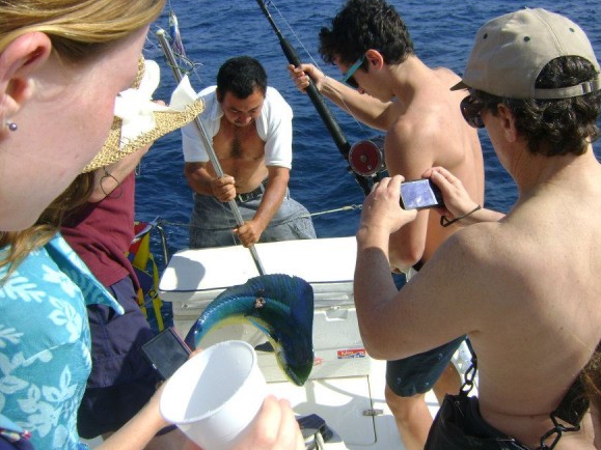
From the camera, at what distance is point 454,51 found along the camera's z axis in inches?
405

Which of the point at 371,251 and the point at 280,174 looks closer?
the point at 371,251

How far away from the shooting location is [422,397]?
103 inches

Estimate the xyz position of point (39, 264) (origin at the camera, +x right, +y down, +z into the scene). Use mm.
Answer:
(-451, 69, 1094)

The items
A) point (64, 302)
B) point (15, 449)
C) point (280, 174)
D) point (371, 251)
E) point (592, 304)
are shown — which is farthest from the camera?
point (280, 174)

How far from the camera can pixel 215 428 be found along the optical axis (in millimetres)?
1006

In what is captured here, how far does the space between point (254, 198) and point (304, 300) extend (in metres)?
1.73

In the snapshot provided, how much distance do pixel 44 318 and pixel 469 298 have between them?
3.20 ft

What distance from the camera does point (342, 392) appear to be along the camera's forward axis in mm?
3009

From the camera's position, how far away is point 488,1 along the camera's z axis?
13.4m

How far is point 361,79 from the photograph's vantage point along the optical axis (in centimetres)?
298

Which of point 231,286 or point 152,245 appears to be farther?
point 152,245

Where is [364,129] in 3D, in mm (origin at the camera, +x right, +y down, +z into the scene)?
(886, -1323, 8710)

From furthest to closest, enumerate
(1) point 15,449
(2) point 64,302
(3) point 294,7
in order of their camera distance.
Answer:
1. (3) point 294,7
2. (2) point 64,302
3. (1) point 15,449

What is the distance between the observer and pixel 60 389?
1.06 m

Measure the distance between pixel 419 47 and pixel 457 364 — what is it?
28.3 feet

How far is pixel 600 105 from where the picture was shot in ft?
5.43

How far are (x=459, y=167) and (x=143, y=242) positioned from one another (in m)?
2.01

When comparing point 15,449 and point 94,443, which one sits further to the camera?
point 94,443

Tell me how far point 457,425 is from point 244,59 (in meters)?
2.48

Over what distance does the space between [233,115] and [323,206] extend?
134 inches

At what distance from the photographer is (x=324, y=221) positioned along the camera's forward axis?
6829 mm

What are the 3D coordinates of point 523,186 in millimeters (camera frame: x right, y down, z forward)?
(580, -101, 1645)
